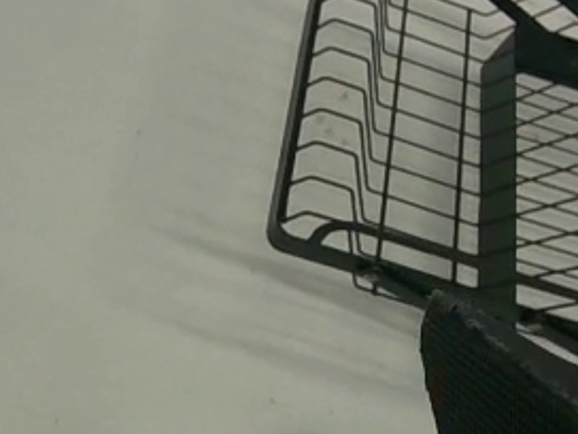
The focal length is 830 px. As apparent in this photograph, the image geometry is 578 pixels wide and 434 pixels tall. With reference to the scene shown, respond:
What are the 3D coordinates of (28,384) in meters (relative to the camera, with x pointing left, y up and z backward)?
(0.153, -0.098, -0.473)

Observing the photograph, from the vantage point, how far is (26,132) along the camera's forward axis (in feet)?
1.78

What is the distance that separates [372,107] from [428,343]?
0.51 meters

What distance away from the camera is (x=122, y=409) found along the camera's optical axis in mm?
484

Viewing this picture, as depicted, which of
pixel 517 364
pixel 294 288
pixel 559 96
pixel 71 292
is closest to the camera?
pixel 517 364

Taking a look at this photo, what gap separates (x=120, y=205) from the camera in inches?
21.35

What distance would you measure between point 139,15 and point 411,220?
0.25 metres

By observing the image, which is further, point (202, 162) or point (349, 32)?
point (349, 32)

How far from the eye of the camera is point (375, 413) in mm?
536

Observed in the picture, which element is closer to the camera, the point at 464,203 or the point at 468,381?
the point at 468,381

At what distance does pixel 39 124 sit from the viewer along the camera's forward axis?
54.9 centimetres

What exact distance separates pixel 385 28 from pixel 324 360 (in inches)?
11.57

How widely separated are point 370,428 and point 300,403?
0.05 meters

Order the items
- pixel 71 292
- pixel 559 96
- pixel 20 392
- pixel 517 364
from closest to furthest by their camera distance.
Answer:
pixel 517 364 → pixel 20 392 → pixel 71 292 → pixel 559 96

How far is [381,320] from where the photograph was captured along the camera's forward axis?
567mm

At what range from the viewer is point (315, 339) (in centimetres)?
54.5

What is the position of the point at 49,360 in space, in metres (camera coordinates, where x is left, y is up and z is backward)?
(0.143, -0.085, -0.483)

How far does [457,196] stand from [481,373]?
0.52 m

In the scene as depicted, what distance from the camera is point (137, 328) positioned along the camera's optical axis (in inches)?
20.04

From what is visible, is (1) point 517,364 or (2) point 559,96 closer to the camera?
(1) point 517,364

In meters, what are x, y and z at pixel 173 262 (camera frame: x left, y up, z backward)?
(0.076, -0.030, -0.536)

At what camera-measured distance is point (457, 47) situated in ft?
2.32

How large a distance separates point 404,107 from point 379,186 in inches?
3.19
